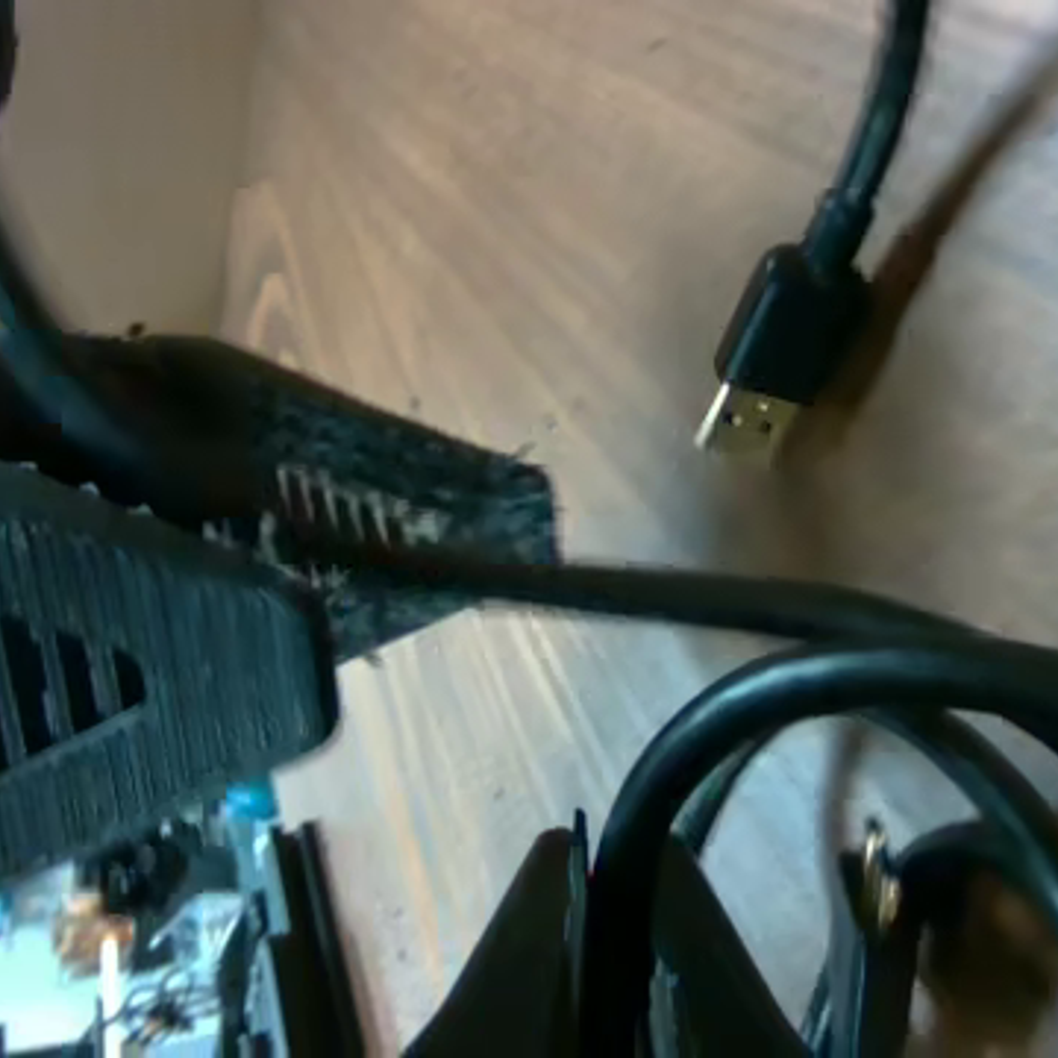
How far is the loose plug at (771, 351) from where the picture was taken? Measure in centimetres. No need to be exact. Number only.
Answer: 13
